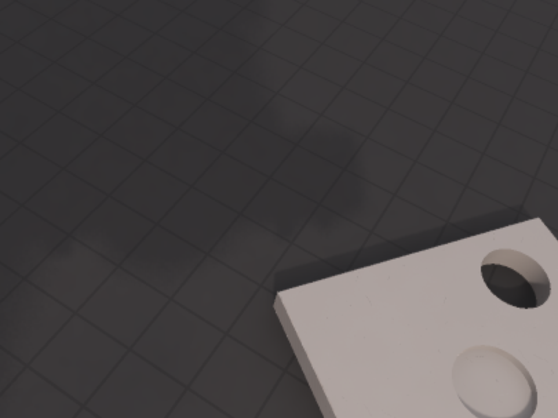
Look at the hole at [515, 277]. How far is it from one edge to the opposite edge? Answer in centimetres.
3.2 cm
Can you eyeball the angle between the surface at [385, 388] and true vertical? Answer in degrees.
90°
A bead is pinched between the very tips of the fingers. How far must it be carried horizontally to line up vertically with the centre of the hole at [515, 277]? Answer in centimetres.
19.8 cm
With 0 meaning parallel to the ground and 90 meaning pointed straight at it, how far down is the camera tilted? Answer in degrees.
51°
